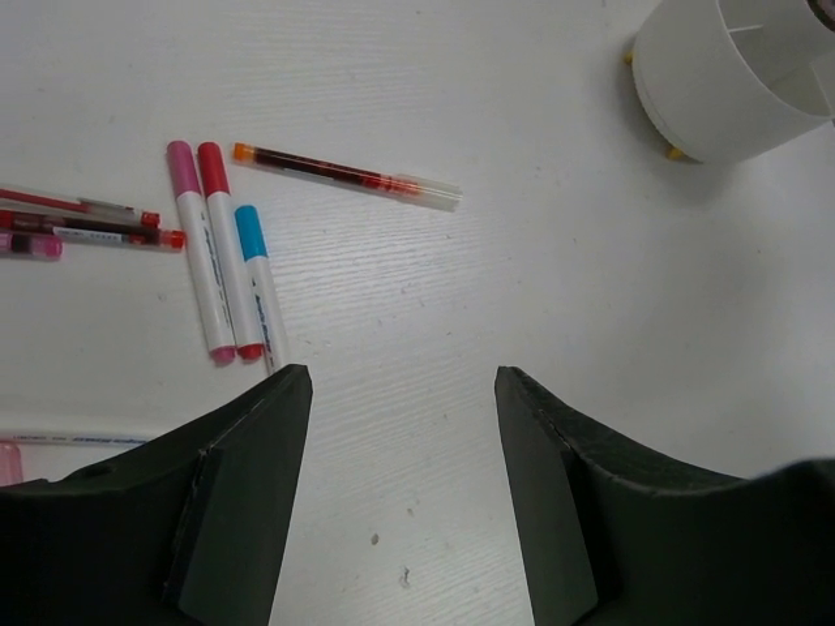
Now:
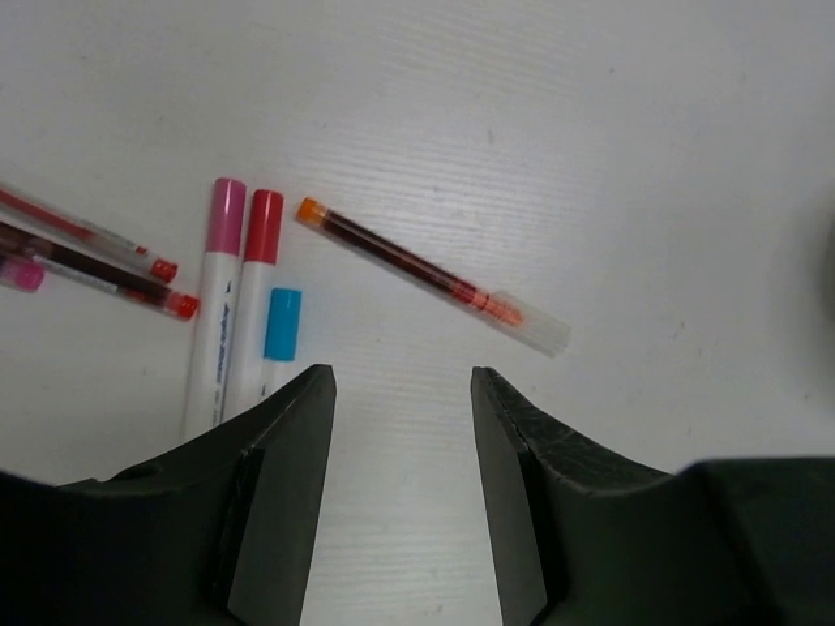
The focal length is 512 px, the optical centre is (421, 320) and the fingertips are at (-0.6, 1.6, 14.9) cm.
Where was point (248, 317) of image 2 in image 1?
[224, 233]
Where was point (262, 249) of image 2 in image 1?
[218, 183]
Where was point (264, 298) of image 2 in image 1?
[230, 217]
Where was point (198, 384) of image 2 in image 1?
[204, 290]
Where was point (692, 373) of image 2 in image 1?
[559, 200]
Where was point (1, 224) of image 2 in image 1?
[21, 213]
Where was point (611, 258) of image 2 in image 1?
[468, 133]
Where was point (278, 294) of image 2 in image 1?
[240, 212]
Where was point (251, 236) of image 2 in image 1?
[205, 178]
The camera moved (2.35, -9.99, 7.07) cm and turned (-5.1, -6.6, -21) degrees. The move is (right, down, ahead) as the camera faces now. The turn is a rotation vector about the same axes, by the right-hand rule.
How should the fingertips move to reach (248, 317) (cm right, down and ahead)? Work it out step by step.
Same point in image 1: (224, 233)
Lens distortion: small
Corrected for the turn = (224, 233) rotated by (5.1, 6.6, 21) degrees = (335, 136)
Shift in y = 136 - 317 = -181 px
Pixels from centre = 136 - 320 = -184 px
Depth = (focal length * move down - pixels from centre * move ahead) / shift = (512 * (-9.99) - (-184) * 7.07) / (-181) = (-5114.88 - (-1300.88)) / (-181) = -3814 / (-181) = 21.1 cm
Right of the camera = (x - centre x) * depth / focal length = (248 - 421) * 21.1 / 512 = -7.1 cm
Down from the camera = (y - centre y) * depth / focal length = (317 - 320) * 21.1 / 512 = -0.1 cm
From the fingertips = (right, down, depth) - fingertips = (-7.1, -0.1, 21.1) - (-0.6, 1.6, 14.9) = (-6.5, -1.7, 6.2) cm
Between the fingers? no
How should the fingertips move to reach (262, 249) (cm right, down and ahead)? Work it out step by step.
Same point in image 1: (218, 183)
Lens distortion: small
Corrected for the turn = (218, 183) rotated by (5.1, 6.6, 21) degrees = (347, 85)
Shift in y = 85 - 249 = -164 px
Pixels from centre = 85 - 320 = -235 px
Depth = (focal length * move down - pixels from centre * move ahead) / shift = (512 * (-9.99) - (-235) * 7.07) / (-164) = (-5114.88 - (-1661.45)) / (-164) = -3453.43 / (-164) = 21.1 cm
Right of the camera = (x - centre x) * depth / focal length = (262 - 421) * 21.1 / 512 = -6.6 cm
Down from the camera = (y - centre y) * depth / focal length = (249 - 320) * 21.1 / 512 = -2.9 cm
From the fingertips = (right, down, depth) - fingertips = (-6.6, -2.9, 21.1) - (-0.6, 1.6, 14.9) = (-6.0, -4.5, 6.2) cm
Between the fingers? no
